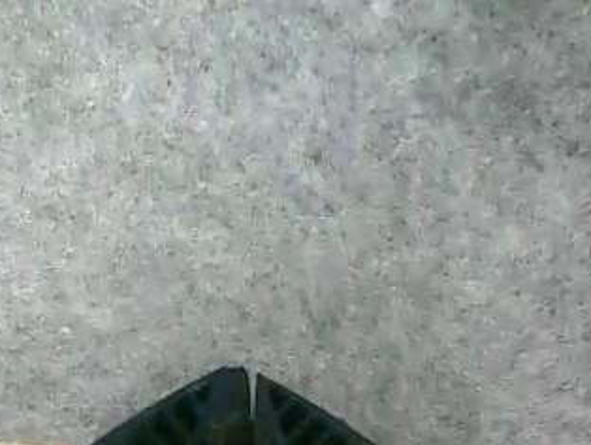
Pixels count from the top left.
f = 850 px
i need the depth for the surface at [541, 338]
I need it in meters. The surface at [541, 338] sits about 0.208 m away.
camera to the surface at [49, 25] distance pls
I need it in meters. Estimated at 0.189 m.
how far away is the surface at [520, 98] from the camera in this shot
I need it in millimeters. Its depth is about 179 mm.
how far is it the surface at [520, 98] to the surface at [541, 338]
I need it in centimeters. Best guess: 6.3 cm.
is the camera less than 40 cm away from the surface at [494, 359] yes
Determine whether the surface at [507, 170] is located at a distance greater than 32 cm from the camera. no
